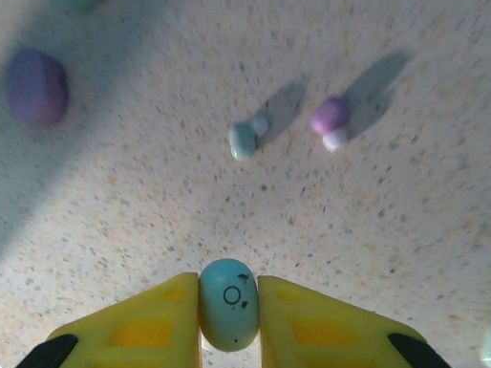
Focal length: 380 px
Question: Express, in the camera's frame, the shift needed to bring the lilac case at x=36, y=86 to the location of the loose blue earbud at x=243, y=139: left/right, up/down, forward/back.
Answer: right: 5.7in; down: 1.6in; back: 2.4in

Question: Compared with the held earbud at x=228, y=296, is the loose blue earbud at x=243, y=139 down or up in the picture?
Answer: up

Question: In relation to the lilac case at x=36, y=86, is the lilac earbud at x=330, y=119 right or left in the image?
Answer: right

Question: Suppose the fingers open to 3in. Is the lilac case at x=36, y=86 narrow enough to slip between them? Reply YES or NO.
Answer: YES

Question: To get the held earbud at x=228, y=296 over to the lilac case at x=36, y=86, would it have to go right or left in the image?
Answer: left

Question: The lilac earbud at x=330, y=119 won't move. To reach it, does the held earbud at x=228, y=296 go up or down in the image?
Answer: up

